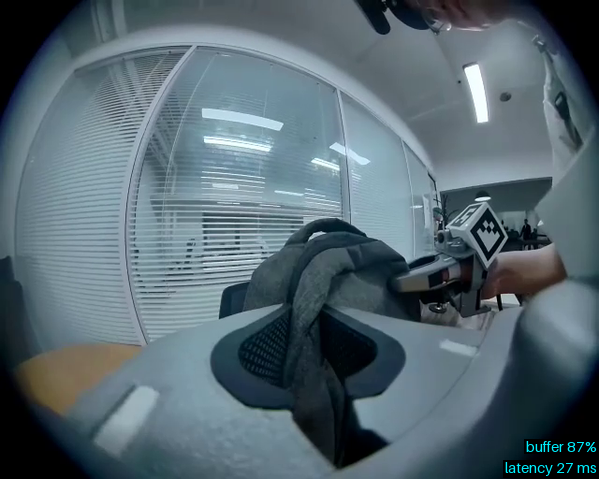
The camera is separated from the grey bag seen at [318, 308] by 9.4cm.
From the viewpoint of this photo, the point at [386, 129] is 112.4cm away.
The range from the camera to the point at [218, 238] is 49.3cm.
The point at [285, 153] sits 62.3cm from the camera.
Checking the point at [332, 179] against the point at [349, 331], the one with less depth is the point at [349, 331].
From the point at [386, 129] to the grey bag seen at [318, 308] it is 179.2cm.
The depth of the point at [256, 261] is 56.2cm.
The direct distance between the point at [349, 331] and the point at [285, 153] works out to 72.6cm.
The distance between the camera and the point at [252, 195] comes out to 55.5cm.
